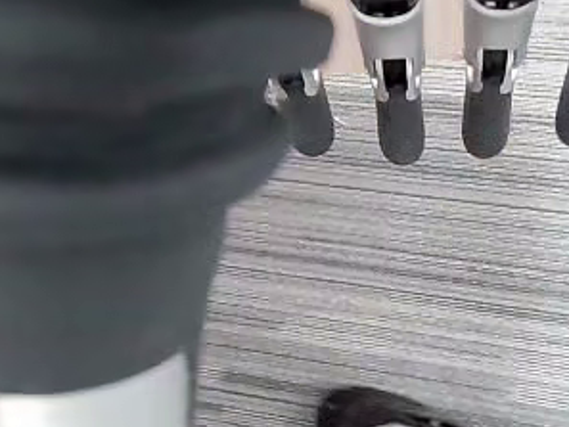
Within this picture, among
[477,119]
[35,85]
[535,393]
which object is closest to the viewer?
[35,85]

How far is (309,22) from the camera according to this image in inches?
2.56

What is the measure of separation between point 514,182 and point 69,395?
0.581 meters

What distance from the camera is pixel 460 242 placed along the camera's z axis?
566 millimetres

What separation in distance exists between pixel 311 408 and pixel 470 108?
39.4 centimetres

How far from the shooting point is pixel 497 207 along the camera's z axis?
0.576 m

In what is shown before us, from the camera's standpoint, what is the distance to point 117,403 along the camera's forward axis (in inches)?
2.53

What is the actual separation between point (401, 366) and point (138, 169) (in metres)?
0.497

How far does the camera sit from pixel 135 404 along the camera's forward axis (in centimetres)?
6.5

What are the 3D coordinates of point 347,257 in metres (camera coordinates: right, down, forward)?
(0.061, 0.042, 0.584)

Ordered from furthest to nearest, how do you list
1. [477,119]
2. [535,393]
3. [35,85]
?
[535,393] → [477,119] → [35,85]

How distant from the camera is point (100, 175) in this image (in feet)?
0.180

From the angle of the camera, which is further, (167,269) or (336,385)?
(336,385)

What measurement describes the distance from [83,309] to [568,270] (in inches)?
21.60

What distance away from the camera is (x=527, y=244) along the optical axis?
0.551 metres

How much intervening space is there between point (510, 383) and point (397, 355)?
0.336ft

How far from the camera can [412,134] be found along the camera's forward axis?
18.9cm

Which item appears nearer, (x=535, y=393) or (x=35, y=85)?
(x=35, y=85)

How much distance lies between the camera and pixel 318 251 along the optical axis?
0.594 meters

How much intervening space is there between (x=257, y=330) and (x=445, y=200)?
22.3cm

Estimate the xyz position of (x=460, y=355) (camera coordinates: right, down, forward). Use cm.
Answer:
(15.6, 12.5, 51.2)

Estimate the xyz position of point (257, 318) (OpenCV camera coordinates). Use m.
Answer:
(-0.026, 0.100, 0.573)

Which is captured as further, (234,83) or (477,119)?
(477,119)
